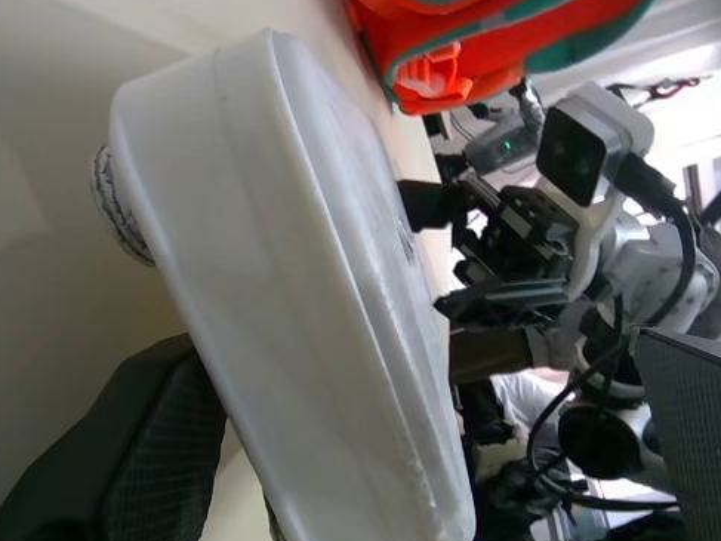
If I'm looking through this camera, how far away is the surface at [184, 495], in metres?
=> About 0.07 m from the camera.
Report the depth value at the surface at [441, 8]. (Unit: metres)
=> It's about 0.37 m away.
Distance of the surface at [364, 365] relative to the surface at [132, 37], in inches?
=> Straight line: 4 in.
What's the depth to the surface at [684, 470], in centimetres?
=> Its depth is about 8 cm.
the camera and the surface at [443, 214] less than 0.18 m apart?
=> No
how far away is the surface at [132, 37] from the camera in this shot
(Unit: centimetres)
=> Approximately 13 cm.
